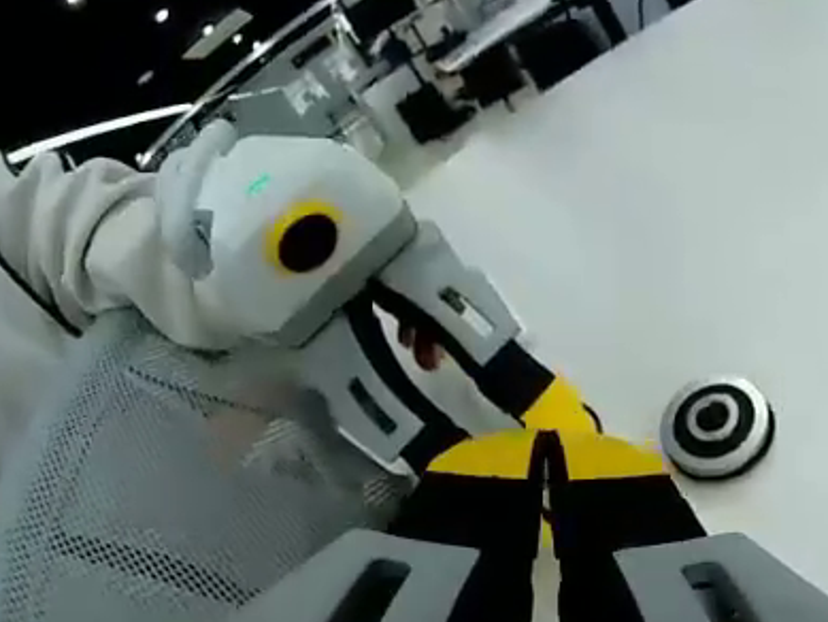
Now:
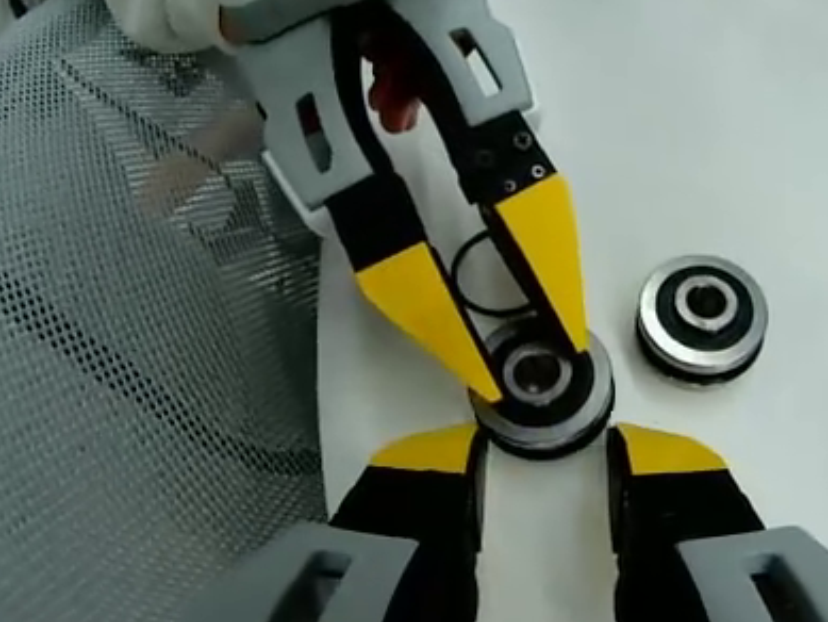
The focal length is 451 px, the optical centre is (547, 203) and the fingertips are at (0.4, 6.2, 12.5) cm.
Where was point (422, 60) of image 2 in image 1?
[426, 321]
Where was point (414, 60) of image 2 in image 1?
[421, 320]
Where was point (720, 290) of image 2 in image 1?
[722, 403]
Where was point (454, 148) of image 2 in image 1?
[477, 380]
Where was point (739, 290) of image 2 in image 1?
[738, 396]
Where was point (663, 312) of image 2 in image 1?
[681, 438]
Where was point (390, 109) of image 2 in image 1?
[422, 351]
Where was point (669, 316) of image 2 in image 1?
[687, 440]
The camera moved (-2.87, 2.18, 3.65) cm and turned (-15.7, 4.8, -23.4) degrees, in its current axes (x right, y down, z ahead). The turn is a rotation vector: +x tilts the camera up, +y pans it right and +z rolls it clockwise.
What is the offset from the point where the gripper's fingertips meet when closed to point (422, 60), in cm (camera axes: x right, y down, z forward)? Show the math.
Same point in image 1: (426, 321)
Lens distortion: too large to triangulate
Depth by eye ≈ 13.2 cm
Right of the camera ≈ -3.9 cm
Down from the camera ≈ -4.4 cm
Offset = (right, down, depth) - fingertips = (-3.9, -4.4, 13.2) - (0.4, 6.2, 12.5) = (-4.3, -10.6, 0.7) cm
Would the fingertips close on that exact spot? no
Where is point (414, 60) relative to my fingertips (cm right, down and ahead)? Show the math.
Same point in image 1: (421, 320)
Lens distortion: too large to triangulate
Depth by eye ≈ 13.6 cm
Right of the camera ≈ -4.3 cm
Down from the camera ≈ -4.6 cm
Offset = (right, down, depth) - fingertips = (-4.3, -4.6, 13.6) - (0.4, 6.2, 12.5) = (-4.7, -10.8, 1.1) cm
Would the fingertips close on that exact spot? no
